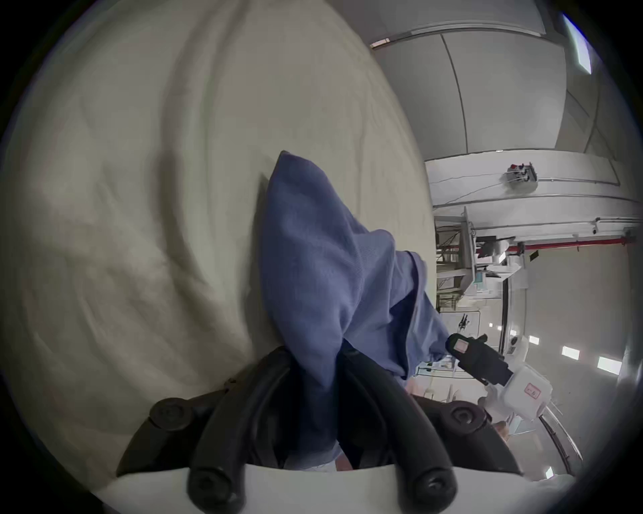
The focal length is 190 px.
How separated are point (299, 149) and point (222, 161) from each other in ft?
0.18

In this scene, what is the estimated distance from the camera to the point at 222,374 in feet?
0.22

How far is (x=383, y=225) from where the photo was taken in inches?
8.69

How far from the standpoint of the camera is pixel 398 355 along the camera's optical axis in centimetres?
16.2

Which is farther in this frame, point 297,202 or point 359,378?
point 297,202

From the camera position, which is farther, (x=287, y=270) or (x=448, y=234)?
(x=448, y=234)

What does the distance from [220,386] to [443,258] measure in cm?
324.5

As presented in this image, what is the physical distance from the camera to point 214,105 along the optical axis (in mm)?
61

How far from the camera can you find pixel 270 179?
8.8 centimetres

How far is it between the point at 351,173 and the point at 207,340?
163mm

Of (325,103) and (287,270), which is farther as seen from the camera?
(325,103)

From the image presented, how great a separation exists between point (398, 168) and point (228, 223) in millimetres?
328

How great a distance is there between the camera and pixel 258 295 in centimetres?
8.5

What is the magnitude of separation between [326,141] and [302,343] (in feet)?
0.45

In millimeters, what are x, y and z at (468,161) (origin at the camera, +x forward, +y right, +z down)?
(1765, 1899, -1252)

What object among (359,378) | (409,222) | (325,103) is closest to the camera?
(359,378)

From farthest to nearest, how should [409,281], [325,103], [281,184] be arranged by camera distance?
[409,281], [325,103], [281,184]

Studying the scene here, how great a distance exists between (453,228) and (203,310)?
2476mm

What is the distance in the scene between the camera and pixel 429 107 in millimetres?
957

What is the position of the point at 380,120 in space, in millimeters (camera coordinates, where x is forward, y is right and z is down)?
(252, 97, -227)

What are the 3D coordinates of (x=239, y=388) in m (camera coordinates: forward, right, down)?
(0.057, -0.031, 0.050)

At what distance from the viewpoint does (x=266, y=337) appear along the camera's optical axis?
0.09m

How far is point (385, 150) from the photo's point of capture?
0.25 metres
